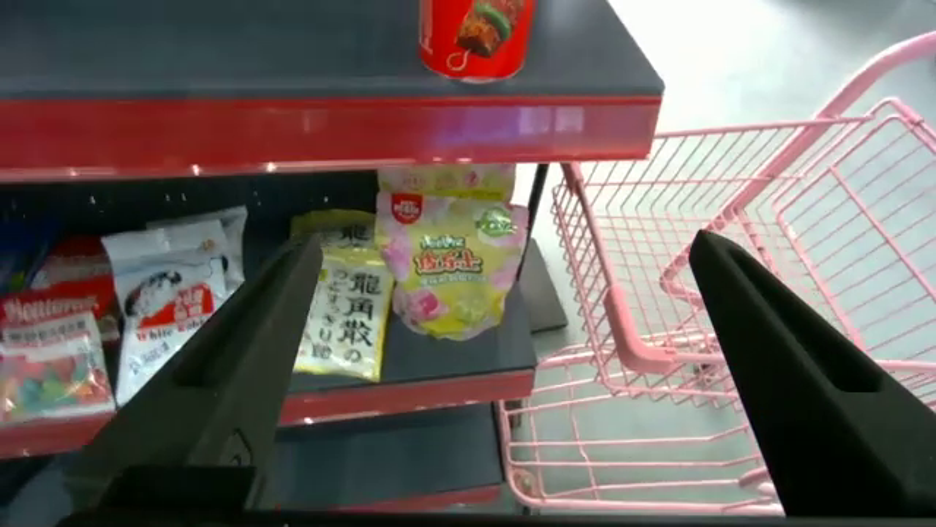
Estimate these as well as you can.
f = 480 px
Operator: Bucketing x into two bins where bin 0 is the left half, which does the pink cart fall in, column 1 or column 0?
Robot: Column 1.
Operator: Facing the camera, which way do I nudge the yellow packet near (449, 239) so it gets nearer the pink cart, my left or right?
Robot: Left.
